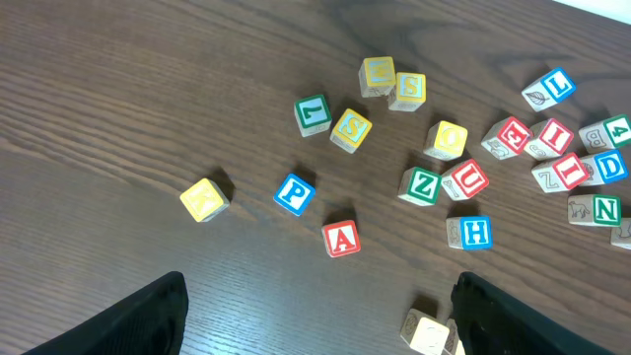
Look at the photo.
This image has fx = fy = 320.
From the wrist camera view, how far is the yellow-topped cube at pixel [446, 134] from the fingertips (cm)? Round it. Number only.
27
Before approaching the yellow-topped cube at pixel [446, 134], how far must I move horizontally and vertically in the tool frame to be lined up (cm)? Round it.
right 13 and down 3
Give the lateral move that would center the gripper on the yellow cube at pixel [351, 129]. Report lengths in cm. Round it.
right 3
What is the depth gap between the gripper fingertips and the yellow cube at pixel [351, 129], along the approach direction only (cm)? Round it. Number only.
23
